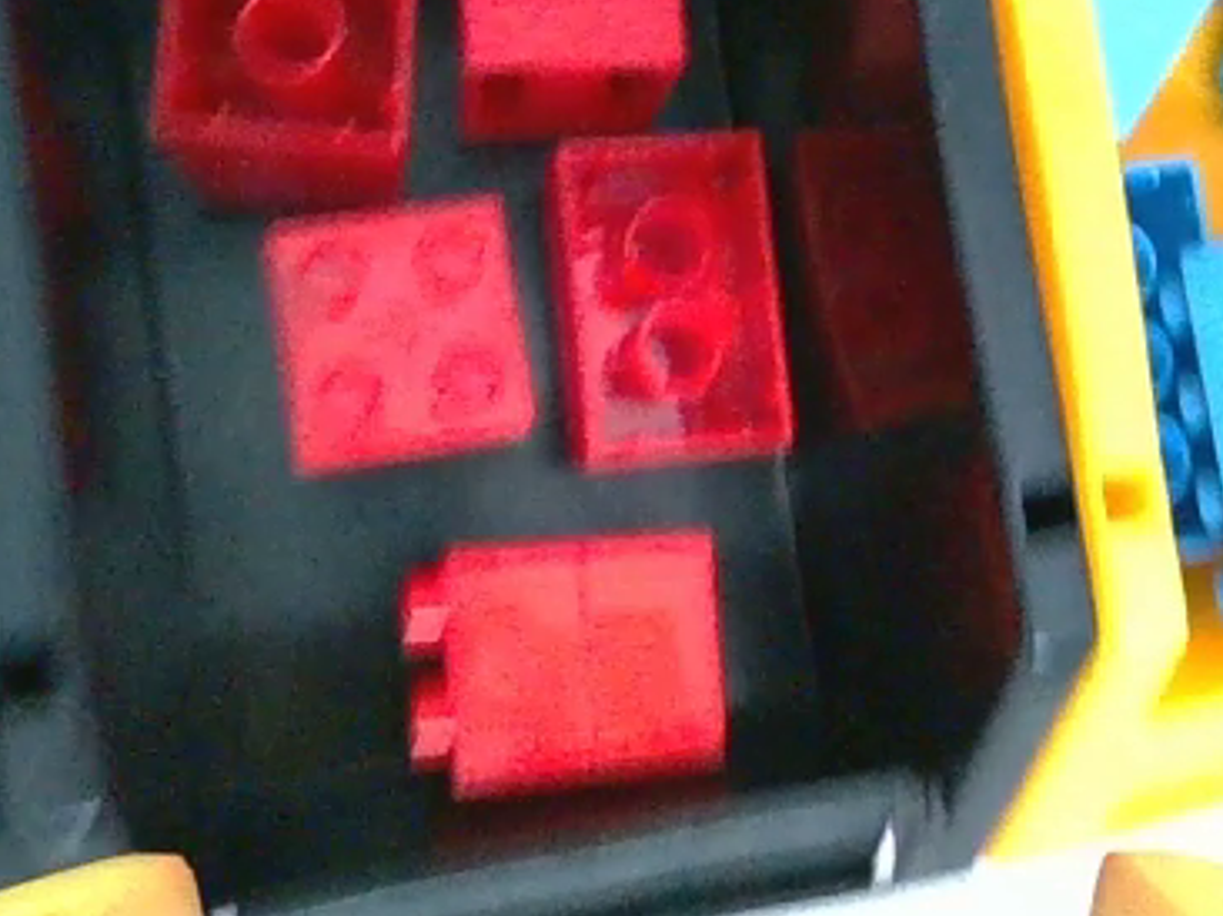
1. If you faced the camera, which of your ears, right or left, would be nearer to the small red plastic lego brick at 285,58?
Right.
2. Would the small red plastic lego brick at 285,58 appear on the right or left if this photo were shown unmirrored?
Left.
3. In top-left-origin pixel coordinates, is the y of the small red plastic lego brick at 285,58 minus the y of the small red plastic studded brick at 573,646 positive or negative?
Negative.
